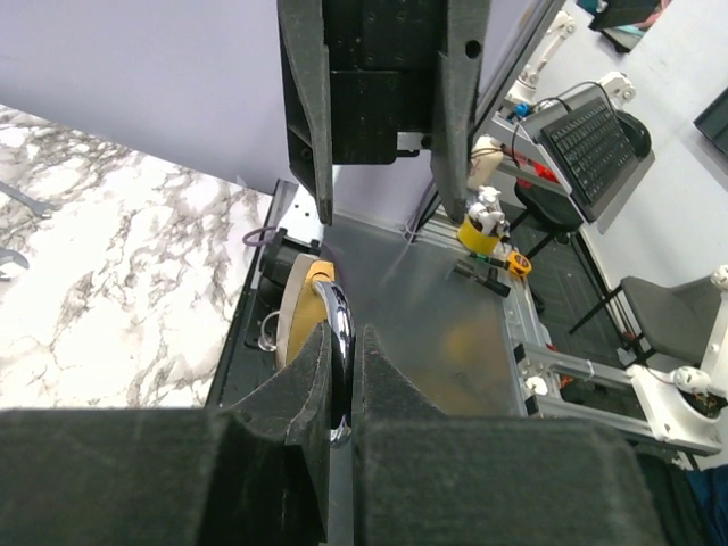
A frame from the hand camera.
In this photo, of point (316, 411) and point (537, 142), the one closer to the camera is point (316, 411).
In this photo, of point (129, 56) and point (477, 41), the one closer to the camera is point (477, 41).
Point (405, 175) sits 884 millimetres from the camera.
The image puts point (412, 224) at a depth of 950 millimetres.
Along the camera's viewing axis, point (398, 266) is 889 millimetres out.
